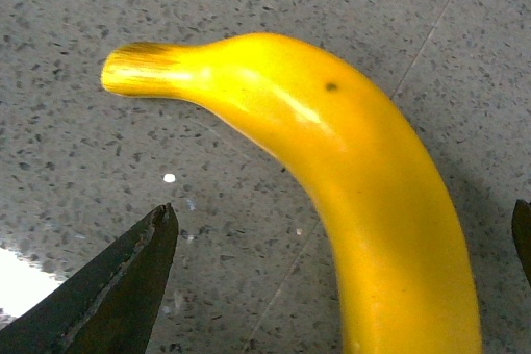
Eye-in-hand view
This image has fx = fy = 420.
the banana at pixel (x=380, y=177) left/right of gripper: Right.
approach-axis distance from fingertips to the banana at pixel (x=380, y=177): 13 mm.
